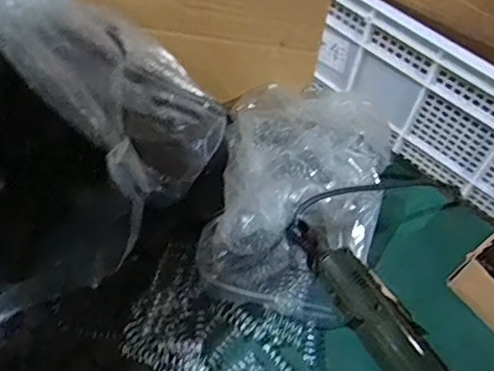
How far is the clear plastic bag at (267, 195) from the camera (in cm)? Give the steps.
Edges: (332, 91), (276, 312)
True size ≈ 21.7 cm
Apparent size = sqrt((332 - 276)^2 + (312 - 91)^2) = 228 px
Focal length ≈ 540 px
Distance = focal length * true size / apparent size = 540 * 21.7 / 228 = 51.4 cm
